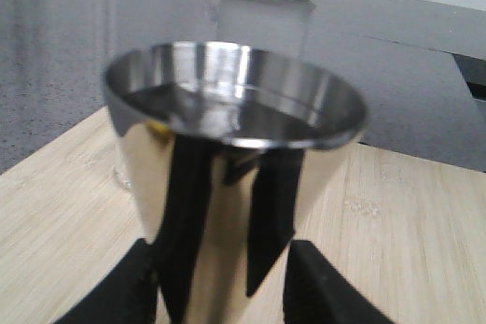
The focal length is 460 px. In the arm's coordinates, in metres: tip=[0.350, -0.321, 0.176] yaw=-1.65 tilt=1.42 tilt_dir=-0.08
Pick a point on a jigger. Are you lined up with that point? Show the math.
Jigger: at (219, 120)
Spot straight below the gripper: (223, 271)
Offset right in the image: about -0.005 m
Offset up in the image: about 0.004 m
Image right, in the arm's axes = (cos(yaw), sin(yaw)) = (cos(-1.65), sin(-1.65)) = (-0.079, -0.997)
Image up, in the arm's axes = (-sin(yaw), cos(yaw)) = (0.997, -0.079)
Move = offset right * image right + offset up * image up = -0.005 * (-0.079, -0.997) + 0.004 * (0.997, -0.079) = (0.004, 0.005) m
Target = tip + move = (0.350, -0.321) + (0.004, 0.005) = (0.354, -0.316) m
Length of the move = sqrt(0.004^2 + 0.005^2) = 0.006 m
Lined up (within 0.02 m)? 0.006 < 0.02, so yes
